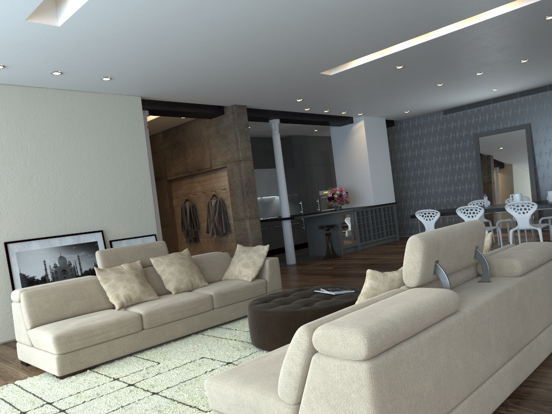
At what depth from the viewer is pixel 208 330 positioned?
188 inches

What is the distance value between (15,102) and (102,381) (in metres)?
3.81

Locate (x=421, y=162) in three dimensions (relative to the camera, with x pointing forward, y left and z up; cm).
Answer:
(1199, -365, 112)

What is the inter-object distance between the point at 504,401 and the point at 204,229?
7.27 meters

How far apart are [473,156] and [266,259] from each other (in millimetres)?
7527

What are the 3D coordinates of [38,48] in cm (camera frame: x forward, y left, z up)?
(470, 234, 156)

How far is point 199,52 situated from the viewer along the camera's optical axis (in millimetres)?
5387

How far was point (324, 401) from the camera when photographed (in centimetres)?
179

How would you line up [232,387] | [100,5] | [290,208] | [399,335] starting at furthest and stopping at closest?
[290,208] > [100,5] > [232,387] > [399,335]

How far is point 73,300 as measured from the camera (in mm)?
4392

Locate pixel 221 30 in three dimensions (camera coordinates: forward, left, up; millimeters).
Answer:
(4834, 548, 1780)

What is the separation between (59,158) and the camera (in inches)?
238

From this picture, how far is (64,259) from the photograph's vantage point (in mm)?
5910

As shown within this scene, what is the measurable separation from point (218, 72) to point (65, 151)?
220 cm

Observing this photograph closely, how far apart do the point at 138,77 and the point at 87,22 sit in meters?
1.76

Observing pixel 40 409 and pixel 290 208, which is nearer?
pixel 40 409

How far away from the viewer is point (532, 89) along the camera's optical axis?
33.1 feet

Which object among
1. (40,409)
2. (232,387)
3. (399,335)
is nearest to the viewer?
(399,335)

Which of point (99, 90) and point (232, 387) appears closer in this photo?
point (232, 387)

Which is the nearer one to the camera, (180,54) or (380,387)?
(380,387)

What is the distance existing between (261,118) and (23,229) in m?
4.89

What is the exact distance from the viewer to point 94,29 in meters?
4.42

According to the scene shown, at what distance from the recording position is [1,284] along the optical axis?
5463 mm
